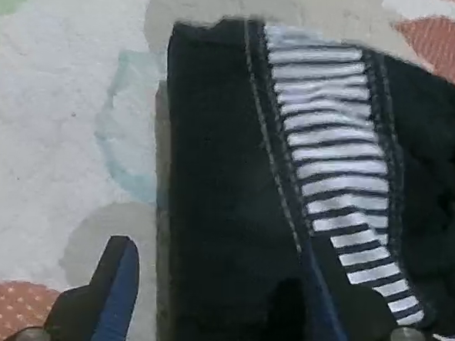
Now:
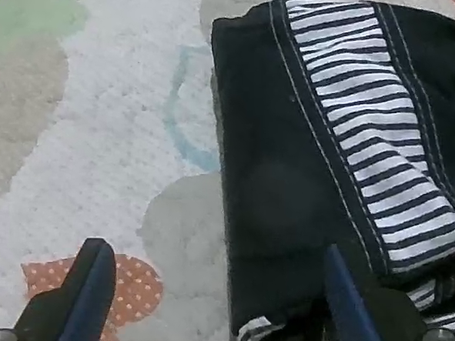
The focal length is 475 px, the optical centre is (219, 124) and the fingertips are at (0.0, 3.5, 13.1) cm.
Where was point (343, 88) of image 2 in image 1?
[318, 139]
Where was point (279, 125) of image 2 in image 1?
[241, 169]
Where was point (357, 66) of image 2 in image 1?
[336, 118]
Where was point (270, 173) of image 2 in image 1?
[223, 221]
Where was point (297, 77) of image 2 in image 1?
[268, 118]
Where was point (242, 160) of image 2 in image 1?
[192, 199]
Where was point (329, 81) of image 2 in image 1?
[304, 129]
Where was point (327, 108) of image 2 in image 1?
[298, 161]
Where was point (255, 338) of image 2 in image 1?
out of view
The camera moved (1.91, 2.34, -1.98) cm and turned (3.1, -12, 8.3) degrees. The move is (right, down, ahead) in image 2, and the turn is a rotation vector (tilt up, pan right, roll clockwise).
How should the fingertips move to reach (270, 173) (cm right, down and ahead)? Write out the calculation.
Match in image 1: (223, 221)
Lens distortion: small
Corrected for the turn = (223, 221) rotated by (-3.1, 12, -8.3) degrees = (341, 242)
Parallax in x = 341 - 270 = 71 px
Pixels from centre = 341 - 219 = 122 px
Depth = (focal length · move right - pixels from centre · move ahead) / parallax = (475 · 1.91 - 122 · (-1.98)) / 71 = (907.25 - (-241.56)) / 71 = 1148.81 / 71 = 16.2 cm
Right of the camera = (x - centre x) · depth / focal length = (270 - 219) · 16.2 / 475 = 1.7 cm
Down from the camera = (y - centre y) · depth / focal length = (173 - 124) · 16.2 / 475 = 1.7 cm
From the fingertips = (right, down, depth) - fingertips = (1.7, 1.7, 16.2) - (0.0, 3.5, 13.1) = (1.7, -1.8, 3.1) cm
Between the fingers? no
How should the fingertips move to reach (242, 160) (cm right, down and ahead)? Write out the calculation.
Match in image 1: (192, 199)
Lens distortion: small
Corrected for the turn = (192, 199) rotated by (-3.1, 12, -8.3) degrees = (305, 223)
Parallax in x = 305 - 242 = 63 px
Pixels from centre = 305 - 219 = 86 px
Depth = (focal length · move right - pixels from centre · move ahead) / parallax = (475 · 1.91 - 86 · (-1.98)) / 63 = (907.25 - (-170.28)) / 63 = 1077.53 / 63 = 17.1 cm
Right of the camera = (x - centre x) · depth / focal length = (242 - 219) · 17.1 / 475 = 0.8 cm
Down from the camera = (y - centre y) · depth / focal length = (160 - 124) · 17.1 / 475 = 1.3 cm
From the fingertips = (right, down, depth) - fingertips = (0.8, 1.3, 17.1) - (0.0, 3.5, 13.1) = (0.8, -2.2, 4.0) cm
Between the fingers? no
